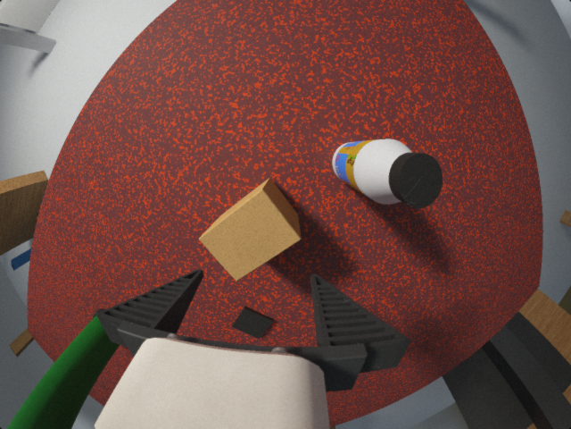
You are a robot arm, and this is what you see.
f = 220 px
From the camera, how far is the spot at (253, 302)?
29.0 cm

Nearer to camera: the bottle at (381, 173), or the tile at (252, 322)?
the bottle

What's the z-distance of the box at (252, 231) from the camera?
18.1 cm

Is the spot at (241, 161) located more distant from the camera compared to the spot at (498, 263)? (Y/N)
N

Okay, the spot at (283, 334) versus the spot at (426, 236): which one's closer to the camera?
the spot at (426, 236)

